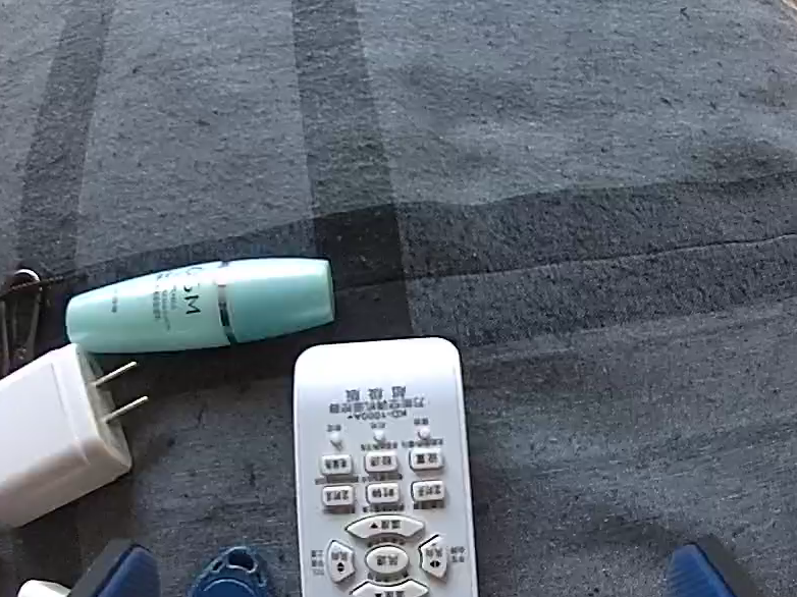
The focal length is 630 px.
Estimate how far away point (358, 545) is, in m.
0.16
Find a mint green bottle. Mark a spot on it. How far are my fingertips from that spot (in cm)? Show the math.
Where the fingertips would meet: pixel (425, 537), depth ~ 12.9 cm
Mint green bottle: pixel (202, 303), depth ~ 17.7 cm
Forward = object depth - fingertip depth = 17.7 - 12.9 = 4.8 cm
Right of the fingertips ~ -6.5 cm
Down from the fingertips ~ -5.5 cm
Distance = sqrt(forward**2 + right**2 + down**2) = sqrt(4.8**2 + (-6.5)**2 + (-5.5)**2) = 9.8 cm
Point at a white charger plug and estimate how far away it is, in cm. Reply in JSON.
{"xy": [44, 435], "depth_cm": 16.0}
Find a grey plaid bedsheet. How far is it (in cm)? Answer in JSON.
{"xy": [482, 87], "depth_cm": 22.9}
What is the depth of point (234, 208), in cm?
20.8
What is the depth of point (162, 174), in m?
0.21
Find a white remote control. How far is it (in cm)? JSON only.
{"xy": [390, 565], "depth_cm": 15.9}
